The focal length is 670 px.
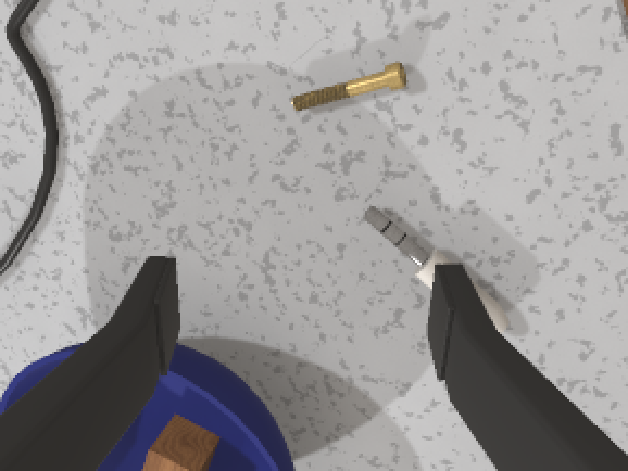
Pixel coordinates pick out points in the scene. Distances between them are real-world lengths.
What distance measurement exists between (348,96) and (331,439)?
168mm

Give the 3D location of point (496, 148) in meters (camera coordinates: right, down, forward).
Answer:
(0.066, -0.031, 0.240)

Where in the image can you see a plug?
[426,261]

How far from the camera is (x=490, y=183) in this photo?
0.246 meters

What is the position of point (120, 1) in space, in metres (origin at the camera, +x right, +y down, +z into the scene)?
(-0.076, -0.092, 0.260)

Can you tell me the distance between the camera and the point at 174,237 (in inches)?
11.84

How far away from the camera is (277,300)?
29.8 cm

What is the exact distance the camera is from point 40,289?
0.340 metres

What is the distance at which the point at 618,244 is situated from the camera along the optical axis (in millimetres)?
241

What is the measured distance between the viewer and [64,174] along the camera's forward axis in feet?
1.000

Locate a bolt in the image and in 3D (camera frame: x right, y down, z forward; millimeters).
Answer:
(355, 87), at (15, -53, 238)

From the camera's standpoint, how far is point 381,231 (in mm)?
257

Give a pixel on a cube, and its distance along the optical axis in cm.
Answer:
(179, 461), 32.0 cm

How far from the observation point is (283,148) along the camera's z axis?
0.266 m
